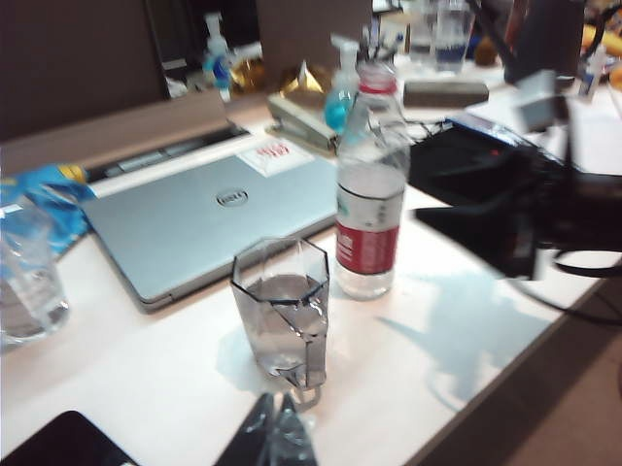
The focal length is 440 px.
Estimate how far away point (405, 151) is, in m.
0.377
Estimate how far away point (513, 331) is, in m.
0.423
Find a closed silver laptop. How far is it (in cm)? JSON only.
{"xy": [205, 215], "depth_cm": 54.5}
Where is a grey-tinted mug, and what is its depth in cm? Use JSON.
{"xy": [284, 311], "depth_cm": 31.6}
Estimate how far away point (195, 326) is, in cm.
43.2
